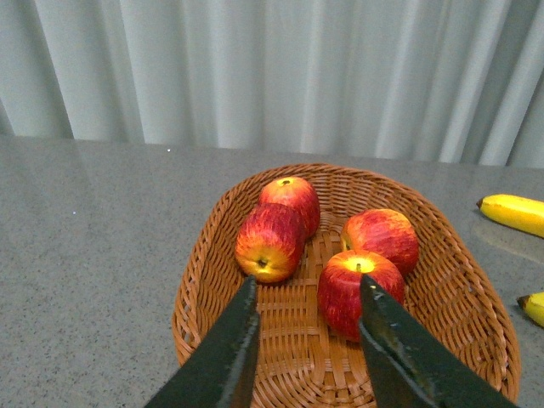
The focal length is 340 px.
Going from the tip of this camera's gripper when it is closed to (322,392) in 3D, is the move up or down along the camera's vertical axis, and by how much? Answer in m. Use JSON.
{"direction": "down", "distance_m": 0.108}

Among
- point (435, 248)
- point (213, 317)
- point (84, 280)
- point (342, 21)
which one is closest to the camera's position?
point (213, 317)

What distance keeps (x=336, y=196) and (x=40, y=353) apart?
0.35 meters

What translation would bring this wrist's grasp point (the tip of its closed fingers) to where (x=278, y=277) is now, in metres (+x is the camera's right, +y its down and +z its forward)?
(-0.003, 0.042, 0.216)

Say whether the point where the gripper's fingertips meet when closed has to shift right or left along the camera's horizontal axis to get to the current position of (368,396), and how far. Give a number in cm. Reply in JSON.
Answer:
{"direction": "right", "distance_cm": 5.9}

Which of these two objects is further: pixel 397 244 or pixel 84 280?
pixel 84 280

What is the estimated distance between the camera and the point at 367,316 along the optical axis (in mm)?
86

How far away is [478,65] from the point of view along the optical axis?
538 millimetres

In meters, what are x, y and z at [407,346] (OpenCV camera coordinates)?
(0.028, 0.028, 0.069)

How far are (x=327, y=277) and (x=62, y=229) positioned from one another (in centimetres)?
35.4

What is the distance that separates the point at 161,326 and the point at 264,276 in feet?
0.34

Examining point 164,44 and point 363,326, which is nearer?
point 363,326

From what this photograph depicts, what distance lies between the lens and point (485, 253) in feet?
1.31

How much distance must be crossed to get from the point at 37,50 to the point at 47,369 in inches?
23.97

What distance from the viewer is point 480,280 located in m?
0.26

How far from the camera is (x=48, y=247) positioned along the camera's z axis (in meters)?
0.40

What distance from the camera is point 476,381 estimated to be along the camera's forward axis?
0.06m

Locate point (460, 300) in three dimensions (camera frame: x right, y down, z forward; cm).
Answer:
(15.1, 7.3, 26.9)

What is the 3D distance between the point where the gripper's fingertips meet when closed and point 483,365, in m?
0.19

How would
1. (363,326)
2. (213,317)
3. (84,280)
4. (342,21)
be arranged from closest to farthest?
1. (363,326)
2. (213,317)
3. (84,280)
4. (342,21)

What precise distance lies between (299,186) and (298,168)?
0.243 ft

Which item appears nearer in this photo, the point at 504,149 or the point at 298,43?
the point at 298,43

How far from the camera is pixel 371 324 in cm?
8.4

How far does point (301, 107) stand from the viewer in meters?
0.61

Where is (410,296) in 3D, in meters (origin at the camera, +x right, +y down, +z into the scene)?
(0.134, 0.083, 0.324)

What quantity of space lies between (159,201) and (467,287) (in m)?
0.39

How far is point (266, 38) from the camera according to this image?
585 millimetres
